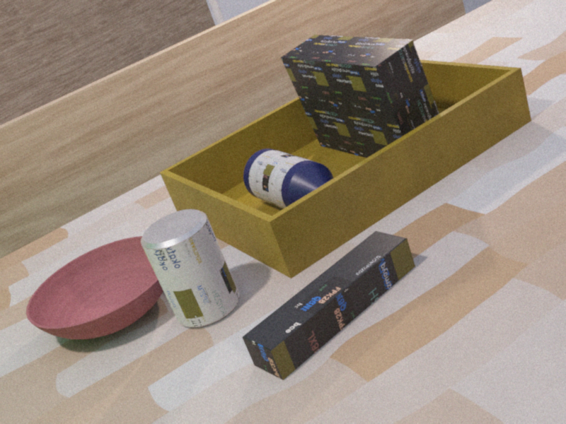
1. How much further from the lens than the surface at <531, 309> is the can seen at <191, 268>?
11.3 cm.
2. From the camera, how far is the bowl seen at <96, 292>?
94.7 cm.
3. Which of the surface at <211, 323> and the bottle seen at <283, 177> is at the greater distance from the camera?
The bottle seen at <283, 177>.
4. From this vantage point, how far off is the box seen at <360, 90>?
95.9 cm.
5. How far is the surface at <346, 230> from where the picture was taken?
87.1 cm.
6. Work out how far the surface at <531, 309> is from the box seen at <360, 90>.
39.6 cm.
